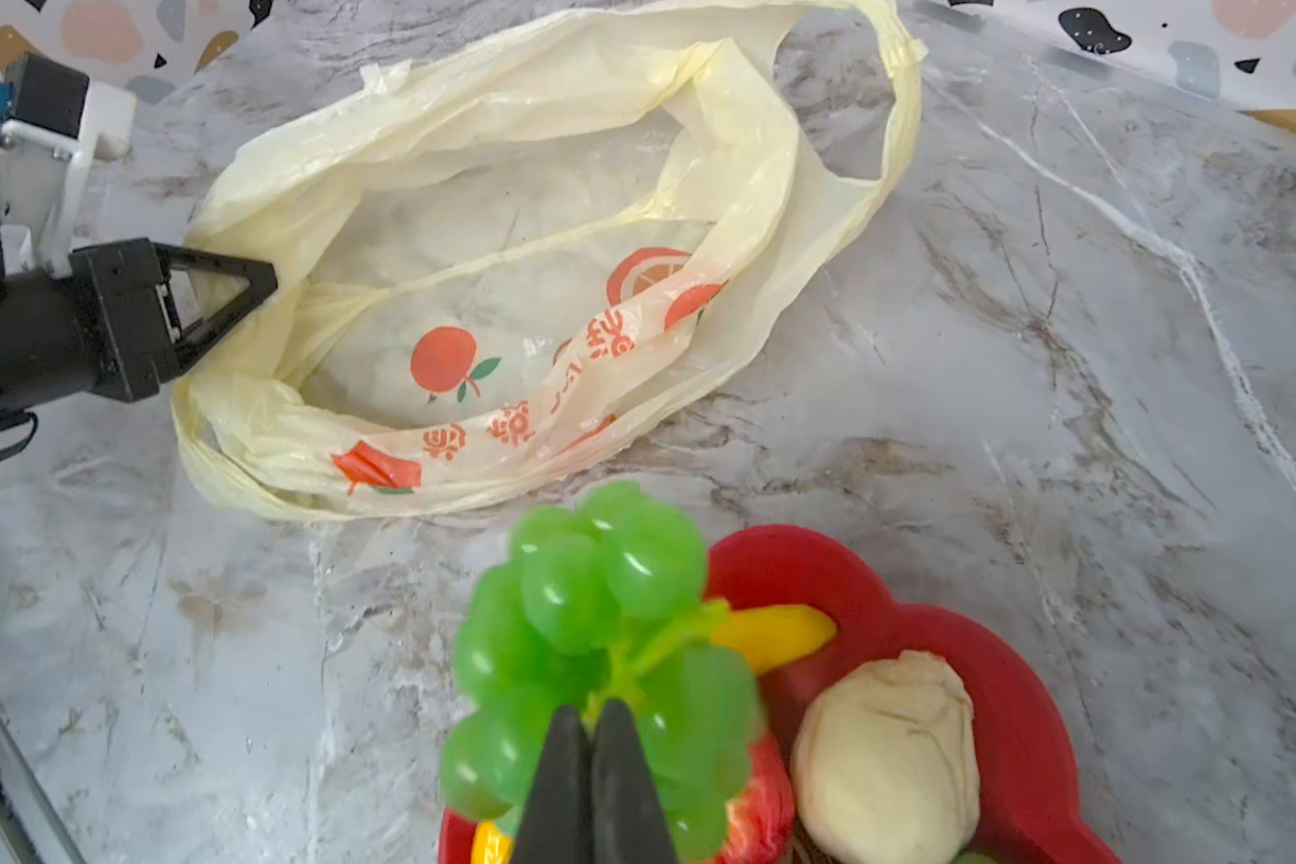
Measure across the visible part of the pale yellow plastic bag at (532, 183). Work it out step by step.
Actual size ≈ 21.4 cm
Edge pixels: (490, 37), (611, 453)
Apparent size = sqrt((611 - 490)^2 + (453 - 37)^2) = 433 px
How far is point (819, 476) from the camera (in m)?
0.385
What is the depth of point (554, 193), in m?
0.501
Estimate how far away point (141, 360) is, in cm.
33.4
